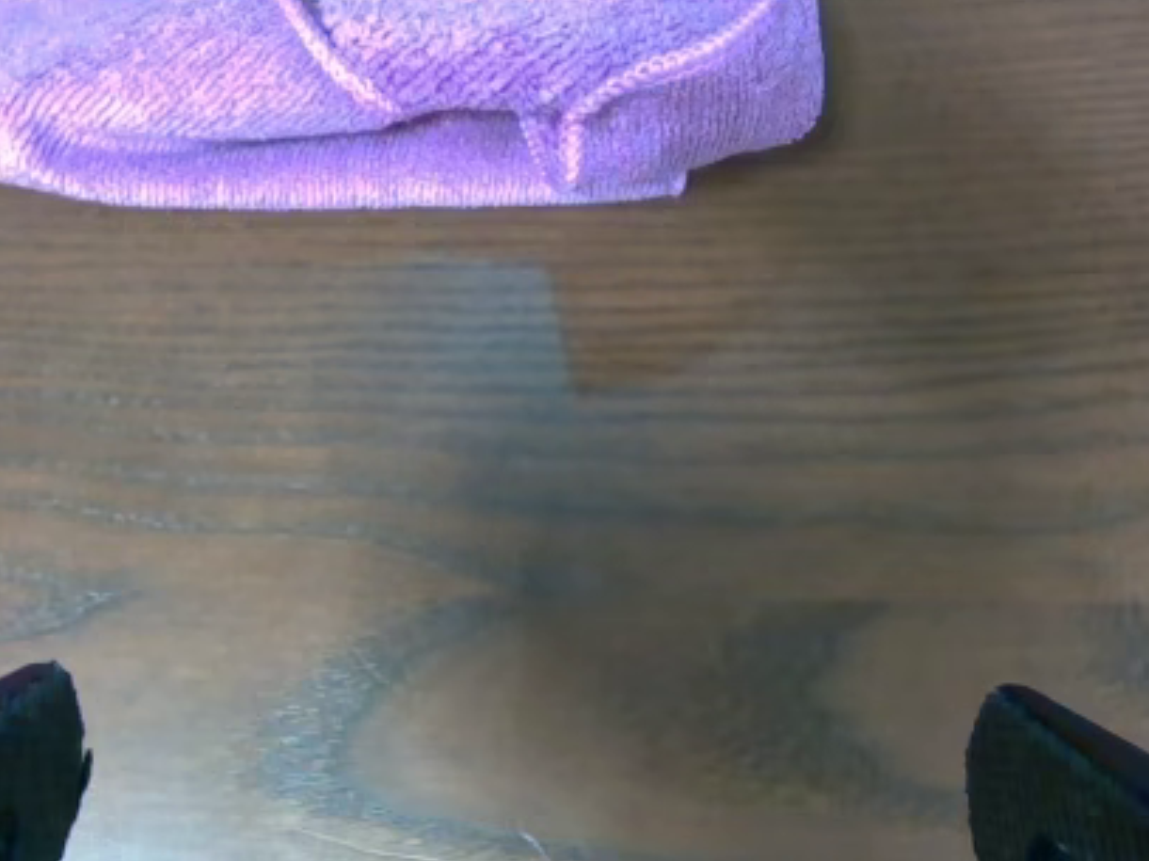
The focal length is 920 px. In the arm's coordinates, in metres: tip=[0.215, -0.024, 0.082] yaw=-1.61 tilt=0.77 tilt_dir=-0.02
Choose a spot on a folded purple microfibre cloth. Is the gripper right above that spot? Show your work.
Folded purple microfibre cloth: at (334, 55)
Going straight down, the gripper lands at: (527, 745)
Offset right in the picture ≈ -0.040 m
Offset up in the picture ≈ 0.136 m
Picture right, in the arm's axes = (cos(yaw), sin(yaw)) = (cos(-1.61), sin(-1.61)) = (-0.039, -0.999)
Picture up, in the arm's axes = (-sin(yaw), cos(yaw)) = (0.999, -0.039)
Move = offset right × picture right + offset up × picture up = -0.040 × (-0.039, -0.999) + 0.136 × (0.999, -0.039) = (0.137, 0.035) m
New position = tip + move = (0.215, -0.024) + (0.137, 0.035) = (0.352, 0.011) m
Distance to move = √(0.137² + 0.035²) = 0.141 m
Lined up (within 0.02 m)? 0.141 ≥ 0.02, so no
